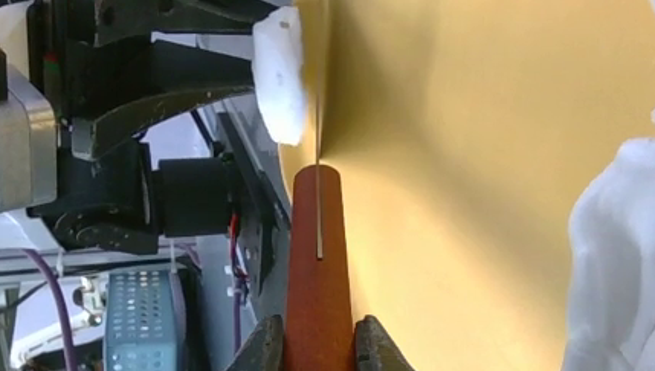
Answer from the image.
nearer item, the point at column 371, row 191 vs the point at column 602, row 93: the point at column 602, row 93
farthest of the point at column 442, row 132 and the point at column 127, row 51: the point at column 127, row 51
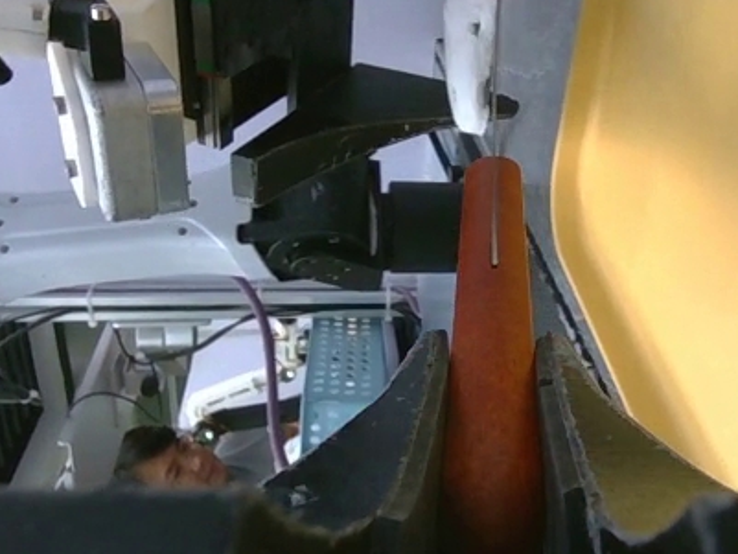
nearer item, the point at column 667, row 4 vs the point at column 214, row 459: the point at column 667, row 4
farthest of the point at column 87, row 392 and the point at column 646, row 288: the point at column 87, row 392
